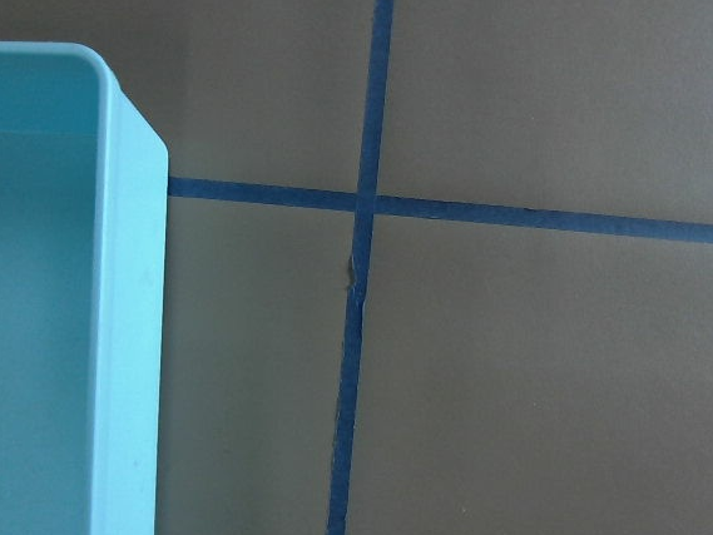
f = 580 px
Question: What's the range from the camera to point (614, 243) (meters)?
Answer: About 0.317 meters.

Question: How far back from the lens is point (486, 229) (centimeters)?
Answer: About 31.5 centimeters.

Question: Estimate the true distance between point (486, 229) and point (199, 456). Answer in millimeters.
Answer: About 198 millimeters.

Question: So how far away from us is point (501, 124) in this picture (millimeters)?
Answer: About 316 millimeters.

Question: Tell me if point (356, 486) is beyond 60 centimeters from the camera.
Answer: No.

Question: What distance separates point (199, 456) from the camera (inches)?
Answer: About 12.2 inches.

